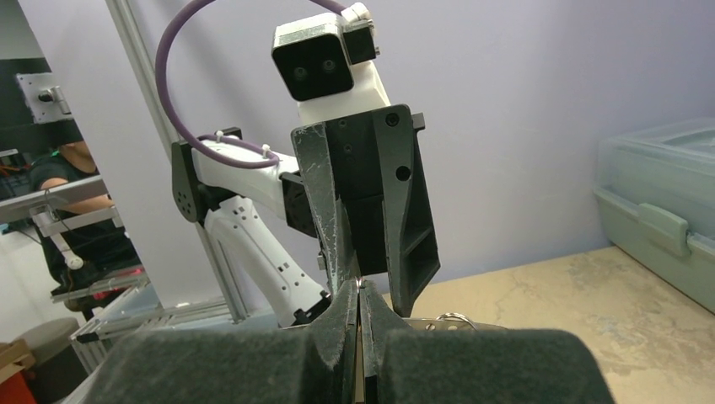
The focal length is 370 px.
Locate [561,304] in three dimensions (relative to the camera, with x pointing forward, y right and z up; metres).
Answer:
(0.601, 0.327, -0.161)

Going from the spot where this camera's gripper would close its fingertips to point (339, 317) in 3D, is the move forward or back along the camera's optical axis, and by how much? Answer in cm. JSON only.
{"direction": "back", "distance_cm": 5.3}

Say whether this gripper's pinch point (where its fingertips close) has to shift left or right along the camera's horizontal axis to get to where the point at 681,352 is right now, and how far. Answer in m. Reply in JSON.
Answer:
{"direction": "right", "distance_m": 0.403}

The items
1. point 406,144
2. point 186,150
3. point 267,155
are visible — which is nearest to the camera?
point 406,144

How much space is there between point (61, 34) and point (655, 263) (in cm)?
128.6

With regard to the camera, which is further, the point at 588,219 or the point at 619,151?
the point at 588,219

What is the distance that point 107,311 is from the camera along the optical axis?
1179 millimetres

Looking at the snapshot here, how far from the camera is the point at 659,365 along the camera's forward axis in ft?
1.47

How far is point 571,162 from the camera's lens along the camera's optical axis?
71.4 cm

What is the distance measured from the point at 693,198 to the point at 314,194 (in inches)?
21.58

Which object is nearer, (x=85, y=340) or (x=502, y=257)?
(x=502, y=257)

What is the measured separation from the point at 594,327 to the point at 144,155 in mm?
1001

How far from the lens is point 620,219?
0.66m

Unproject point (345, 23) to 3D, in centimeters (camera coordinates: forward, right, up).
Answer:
(20.8, -1.1, 10.4)

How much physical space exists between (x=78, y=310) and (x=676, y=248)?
192.4 cm

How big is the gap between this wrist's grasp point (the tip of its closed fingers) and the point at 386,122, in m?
0.10

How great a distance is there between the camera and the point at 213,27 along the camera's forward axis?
26.54 inches

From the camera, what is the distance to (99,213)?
1.04 m

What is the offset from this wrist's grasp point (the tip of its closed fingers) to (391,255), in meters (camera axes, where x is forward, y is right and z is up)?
(0.027, 0.015, 0.003)

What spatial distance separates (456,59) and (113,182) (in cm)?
88.4

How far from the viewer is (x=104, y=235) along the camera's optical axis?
1474mm

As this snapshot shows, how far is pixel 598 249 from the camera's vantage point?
76.1 cm

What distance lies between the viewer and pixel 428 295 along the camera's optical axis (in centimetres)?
73.6

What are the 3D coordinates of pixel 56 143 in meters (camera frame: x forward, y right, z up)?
(1.010, -0.858, 0.178)

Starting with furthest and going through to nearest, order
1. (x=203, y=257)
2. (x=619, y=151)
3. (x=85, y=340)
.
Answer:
1. (x=85, y=340)
2. (x=203, y=257)
3. (x=619, y=151)

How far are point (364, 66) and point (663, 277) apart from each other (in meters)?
0.63
